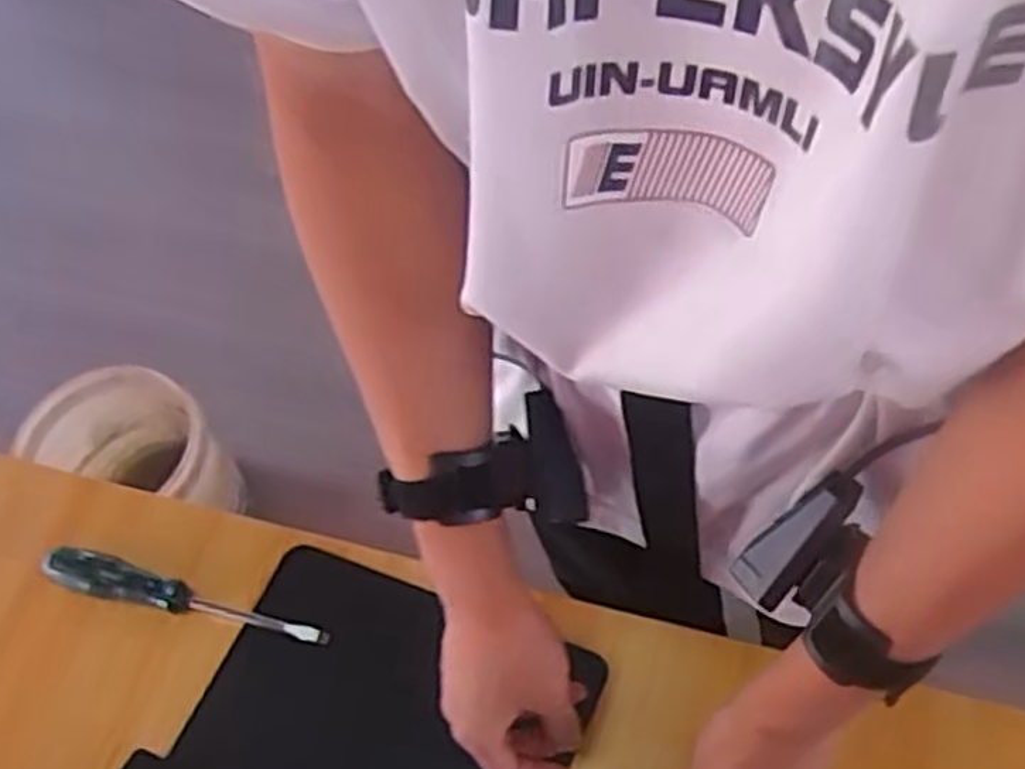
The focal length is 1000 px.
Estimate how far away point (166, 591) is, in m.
0.639
